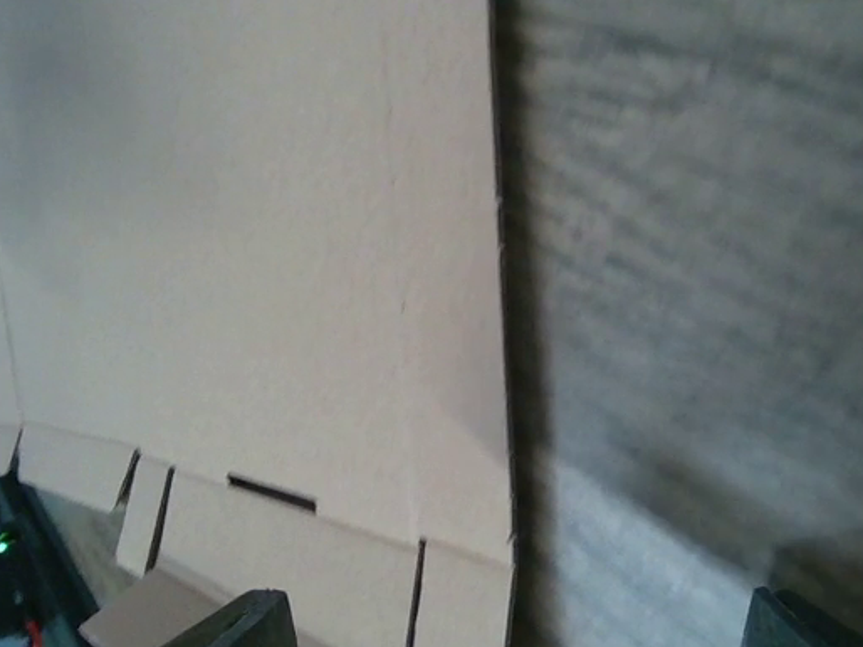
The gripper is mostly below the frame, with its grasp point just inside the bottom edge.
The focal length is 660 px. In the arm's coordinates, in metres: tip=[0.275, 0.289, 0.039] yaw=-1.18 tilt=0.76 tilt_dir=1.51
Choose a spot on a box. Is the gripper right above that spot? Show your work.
Box: pixel (240, 347)
Spot straight below the gripper: (619, 573)
Offset right in the image ≈ -0.127 m
Offset up in the image ≈ 0.035 m
Image right, in the arm's axes = (cos(yaw), sin(yaw)) = (cos(-1.18), sin(-1.18)) = (0.381, -0.925)
Image up, in the arm's axes = (-sin(yaw), cos(yaw)) = (0.925, 0.381)
Move = offset right * image right + offset up * image up = -0.127 * (0.381, -0.925) + 0.035 * (0.925, 0.381) = (-0.016, 0.131) m
Target = tip + move = (0.275, 0.289) + (-0.016, 0.131) = (0.259, 0.420) m
Length of the move = sqrt((-0.016)^2 + 0.131^2) = 0.132 m
Lined up (within 0.02 m)? 0.132 >= 0.02, so no
